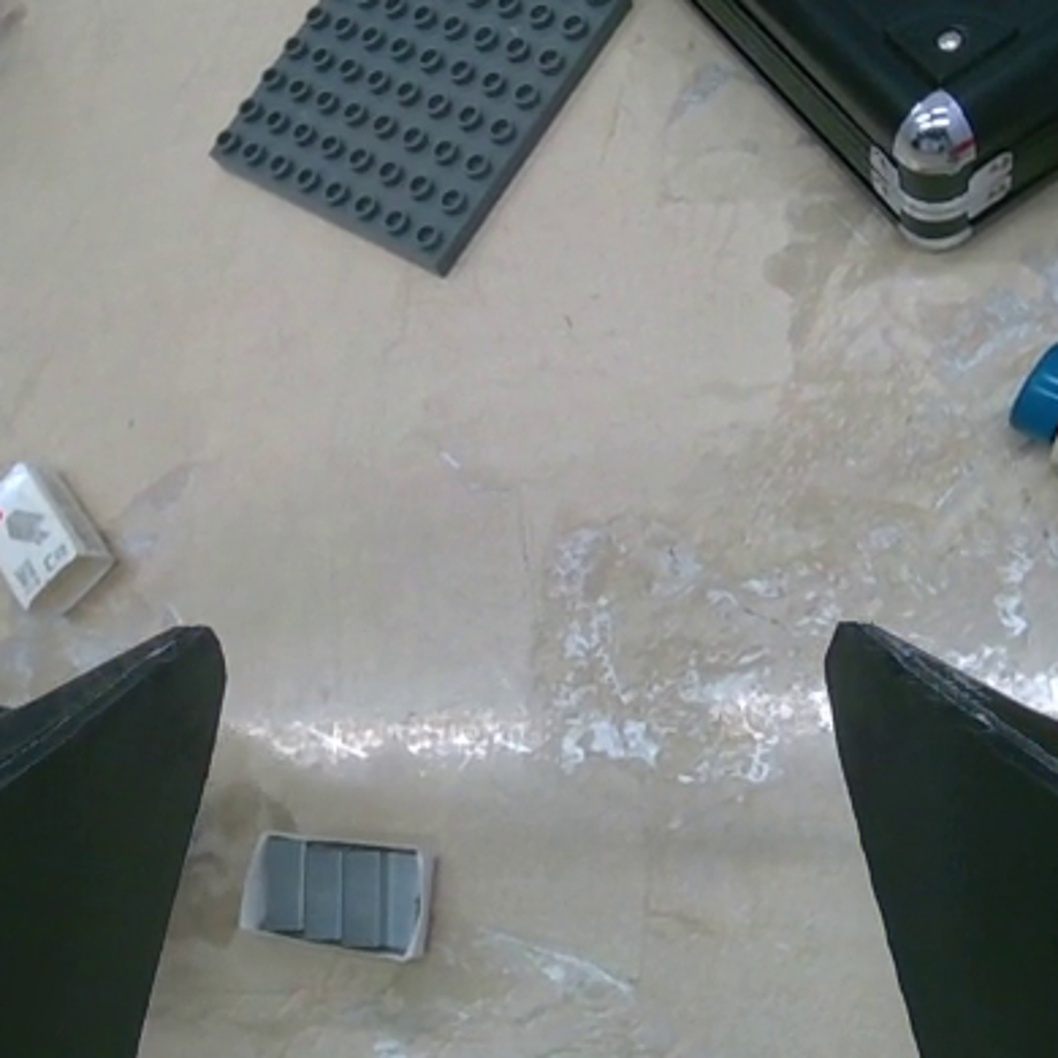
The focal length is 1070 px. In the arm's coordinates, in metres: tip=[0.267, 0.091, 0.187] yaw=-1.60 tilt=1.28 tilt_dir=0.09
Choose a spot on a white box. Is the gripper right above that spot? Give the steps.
White box: pixel (47, 546)
Going straight down, the gripper lands at: (742, 796)
Gap right in the picture ≈ -0.241 m
Gap up in the picture ≈ 0.095 m
Picture right, in the arm's axes = (cos(yaw), sin(yaw)) = (cos(-1.60), sin(-1.60)) = (-0.029, -1.000)
Picture up, in the arm's axes = (-sin(yaw), cos(yaw)) = (1.000, -0.029)
Move = gap right · picture right + gap up · picture up = -0.241 · (-0.029, -1.000) + 0.095 · (1.000, -0.029) = (0.102, 0.238) m
Target = tip + move = (0.267, 0.091) + (0.102, 0.238) = (0.369, 0.329) m
Length of the move = √(0.102² + 0.238²) = 0.259 m
Lined up (within 0.02 m)? 0.259 ≥ 0.02, so no
